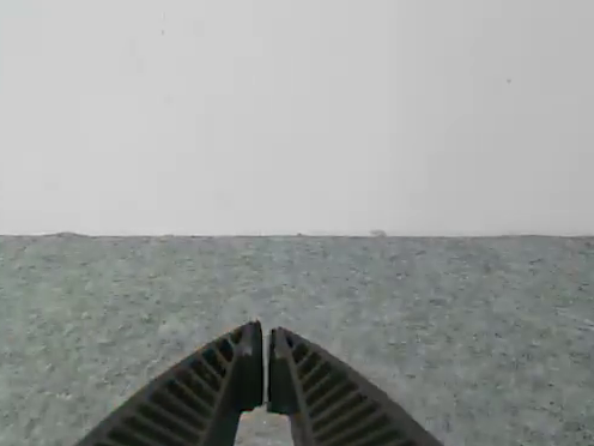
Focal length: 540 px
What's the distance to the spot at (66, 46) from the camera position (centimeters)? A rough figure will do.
40 cm
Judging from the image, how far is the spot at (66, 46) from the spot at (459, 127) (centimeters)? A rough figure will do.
29 cm
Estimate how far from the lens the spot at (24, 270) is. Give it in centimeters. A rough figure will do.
44 cm
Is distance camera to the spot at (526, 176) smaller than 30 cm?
no
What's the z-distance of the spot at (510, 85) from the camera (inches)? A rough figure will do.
15 in
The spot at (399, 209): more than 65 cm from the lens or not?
no
